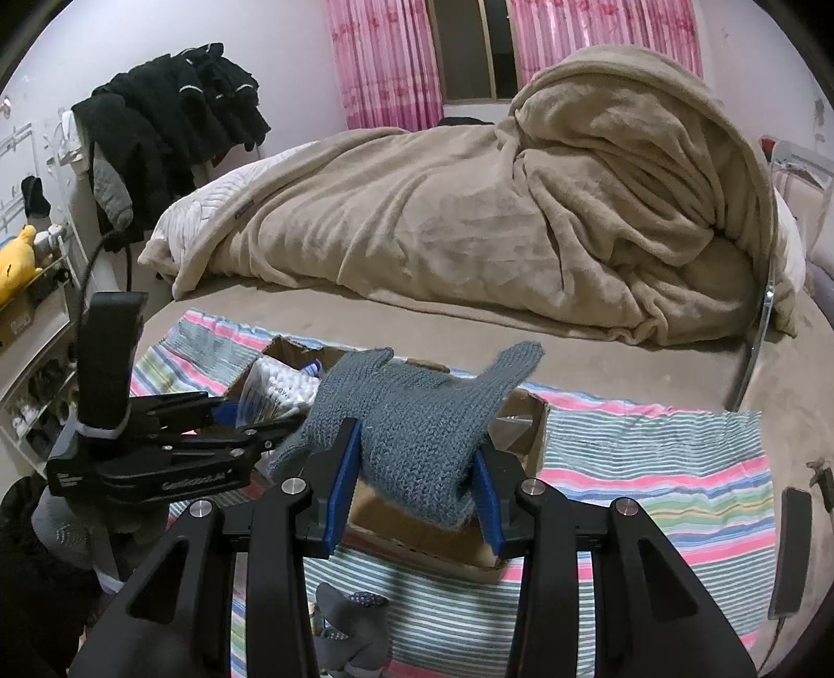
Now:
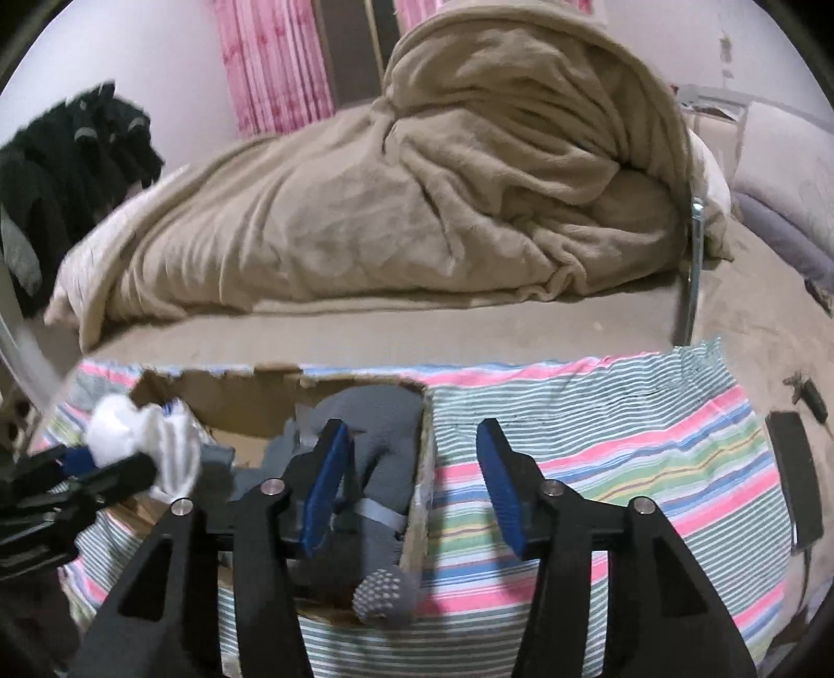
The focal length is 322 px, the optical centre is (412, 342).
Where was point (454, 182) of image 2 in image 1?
[576, 225]
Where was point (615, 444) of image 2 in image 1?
[660, 478]
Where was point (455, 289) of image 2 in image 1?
[558, 318]
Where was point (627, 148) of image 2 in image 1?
[723, 220]
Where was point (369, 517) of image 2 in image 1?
hidden
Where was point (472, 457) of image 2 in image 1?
[556, 464]
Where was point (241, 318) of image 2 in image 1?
[355, 301]
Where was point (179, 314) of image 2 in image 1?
[289, 283]
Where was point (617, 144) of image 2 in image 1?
[716, 216]
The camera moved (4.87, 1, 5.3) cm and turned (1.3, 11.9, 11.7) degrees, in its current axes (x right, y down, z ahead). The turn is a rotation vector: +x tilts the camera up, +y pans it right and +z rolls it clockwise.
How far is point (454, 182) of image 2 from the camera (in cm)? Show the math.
In image 1: (576, 225)
Lens distortion: too large to triangulate
Estimated depth ≈ 31.9 cm
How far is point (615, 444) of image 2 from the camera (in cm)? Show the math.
In image 1: (660, 478)
Lens distortion: too large to triangulate
Estimated depth ≈ 18.5 cm
